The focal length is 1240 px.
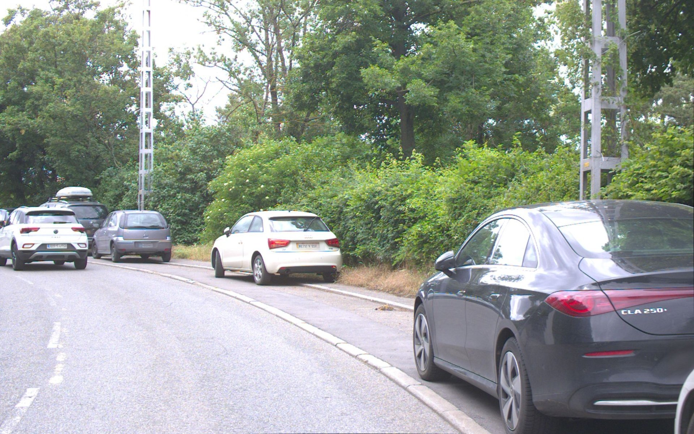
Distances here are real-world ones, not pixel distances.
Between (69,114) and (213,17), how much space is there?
27.5 feet

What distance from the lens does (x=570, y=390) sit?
6757 millimetres

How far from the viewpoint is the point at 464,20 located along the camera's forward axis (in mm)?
30595

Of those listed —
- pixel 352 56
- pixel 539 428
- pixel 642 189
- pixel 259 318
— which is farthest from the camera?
pixel 352 56

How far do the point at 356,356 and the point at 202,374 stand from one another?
75.8 inches

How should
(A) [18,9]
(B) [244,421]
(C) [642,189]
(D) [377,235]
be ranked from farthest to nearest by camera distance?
(A) [18,9] > (D) [377,235] > (C) [642,189] > (B) [244,421]

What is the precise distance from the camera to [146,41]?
46706 millimetres

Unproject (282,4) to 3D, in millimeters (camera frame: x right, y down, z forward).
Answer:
(-2249, -7396, 44425)

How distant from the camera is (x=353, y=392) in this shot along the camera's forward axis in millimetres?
10187

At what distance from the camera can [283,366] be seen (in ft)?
38.7

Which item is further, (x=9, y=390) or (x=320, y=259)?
(x=320, y=259)

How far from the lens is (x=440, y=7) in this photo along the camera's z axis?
29.2 meters

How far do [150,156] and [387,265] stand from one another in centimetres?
2252

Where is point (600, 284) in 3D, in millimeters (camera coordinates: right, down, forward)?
(1428, 397, 6913)

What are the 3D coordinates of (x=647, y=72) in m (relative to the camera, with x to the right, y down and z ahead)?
(3.90, -1.79, 15.96)

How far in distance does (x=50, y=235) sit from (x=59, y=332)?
14.7 metres

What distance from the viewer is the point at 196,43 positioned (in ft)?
167

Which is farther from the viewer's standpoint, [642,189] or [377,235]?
[377,235]

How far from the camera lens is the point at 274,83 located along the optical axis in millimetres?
46121

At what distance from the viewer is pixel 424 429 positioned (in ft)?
28.0

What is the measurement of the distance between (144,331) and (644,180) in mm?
6418

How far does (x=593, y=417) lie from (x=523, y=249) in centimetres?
169

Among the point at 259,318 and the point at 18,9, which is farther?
the point at 18,9
